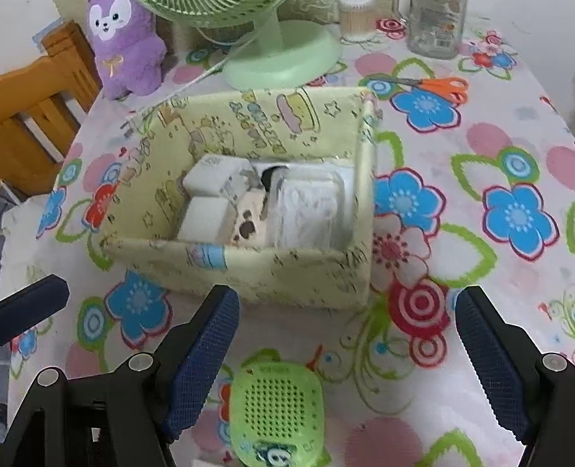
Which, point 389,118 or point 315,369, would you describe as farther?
point 389,118

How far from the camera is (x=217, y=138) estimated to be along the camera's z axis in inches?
13.10

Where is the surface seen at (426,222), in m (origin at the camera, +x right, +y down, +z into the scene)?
(0.124, -0.008, 0.296)

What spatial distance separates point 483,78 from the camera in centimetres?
37.1

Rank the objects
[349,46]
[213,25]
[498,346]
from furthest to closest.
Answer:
[349,46]
[213,25]
[498,346]

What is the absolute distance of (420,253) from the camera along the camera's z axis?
0.929ft

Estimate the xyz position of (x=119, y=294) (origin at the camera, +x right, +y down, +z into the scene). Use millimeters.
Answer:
(-176, 65, 331)

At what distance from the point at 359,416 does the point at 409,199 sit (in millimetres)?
199

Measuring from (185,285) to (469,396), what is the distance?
0.783ft

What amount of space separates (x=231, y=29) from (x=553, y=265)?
57.6 cm

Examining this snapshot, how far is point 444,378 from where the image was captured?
0.231m

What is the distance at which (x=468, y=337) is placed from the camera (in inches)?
3.83

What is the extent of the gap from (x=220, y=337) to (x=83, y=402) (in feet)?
0.158

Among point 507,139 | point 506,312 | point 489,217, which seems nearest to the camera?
point 506,312

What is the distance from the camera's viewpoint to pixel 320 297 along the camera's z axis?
248 millimetres

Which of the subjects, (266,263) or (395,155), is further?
(395,155)

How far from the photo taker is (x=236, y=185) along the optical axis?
0.321m

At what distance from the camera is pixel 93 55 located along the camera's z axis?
0.528 meters

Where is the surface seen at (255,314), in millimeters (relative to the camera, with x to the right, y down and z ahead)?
(-28, 69, 292)

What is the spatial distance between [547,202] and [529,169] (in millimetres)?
43

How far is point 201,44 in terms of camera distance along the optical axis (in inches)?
21.17

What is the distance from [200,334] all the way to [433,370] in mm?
210

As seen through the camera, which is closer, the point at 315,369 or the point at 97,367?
the point at 315,369
